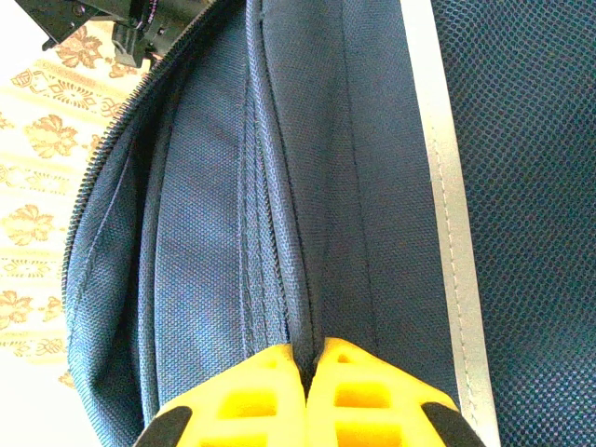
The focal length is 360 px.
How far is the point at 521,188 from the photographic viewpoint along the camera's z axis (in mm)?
121

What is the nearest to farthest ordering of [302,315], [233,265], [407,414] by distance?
[407,414] < [302,315] < [233,265]

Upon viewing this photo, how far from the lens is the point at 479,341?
111 millimetres

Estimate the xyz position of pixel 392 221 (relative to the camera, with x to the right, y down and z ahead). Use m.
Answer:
(0.031, -0.001, 0.122)

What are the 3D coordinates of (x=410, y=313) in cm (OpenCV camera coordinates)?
(3.5, 2.9, 11.7)

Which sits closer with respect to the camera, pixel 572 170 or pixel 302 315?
pixel 302 315

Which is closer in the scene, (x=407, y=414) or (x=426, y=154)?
(x=407, y=414)

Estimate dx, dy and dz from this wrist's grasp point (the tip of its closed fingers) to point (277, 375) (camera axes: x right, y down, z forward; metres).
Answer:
(-0.006, -0.005, -0.020)

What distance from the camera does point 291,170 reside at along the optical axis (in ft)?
0.316

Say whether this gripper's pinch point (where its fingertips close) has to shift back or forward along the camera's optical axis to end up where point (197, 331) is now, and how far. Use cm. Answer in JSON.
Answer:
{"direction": "forward", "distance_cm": 2.1}

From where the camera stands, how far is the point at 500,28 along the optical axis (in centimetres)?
12.8

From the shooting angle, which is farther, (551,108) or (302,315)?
(551,108)

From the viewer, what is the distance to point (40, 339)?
24.12 inches

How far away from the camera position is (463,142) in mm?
121

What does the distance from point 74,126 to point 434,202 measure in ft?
1.992

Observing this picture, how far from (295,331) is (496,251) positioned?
0.244 feet

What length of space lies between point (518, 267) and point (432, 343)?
0.038m

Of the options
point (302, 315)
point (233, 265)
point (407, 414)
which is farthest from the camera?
point (233, 265)

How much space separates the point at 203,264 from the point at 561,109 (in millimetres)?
133

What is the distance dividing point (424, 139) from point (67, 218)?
2.065 feet

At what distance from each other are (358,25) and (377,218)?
7.3 cm

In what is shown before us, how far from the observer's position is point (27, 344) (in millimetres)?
601

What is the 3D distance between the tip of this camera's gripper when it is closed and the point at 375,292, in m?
0.038

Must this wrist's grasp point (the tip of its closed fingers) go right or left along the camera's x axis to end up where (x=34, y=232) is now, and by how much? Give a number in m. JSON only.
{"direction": "left", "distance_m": 0.417}

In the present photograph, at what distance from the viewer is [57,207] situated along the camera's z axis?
57.4cm

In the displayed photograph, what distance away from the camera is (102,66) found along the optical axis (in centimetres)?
56.2

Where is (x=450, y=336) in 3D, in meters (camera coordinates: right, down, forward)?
(0.047, 0.035, 0.113)
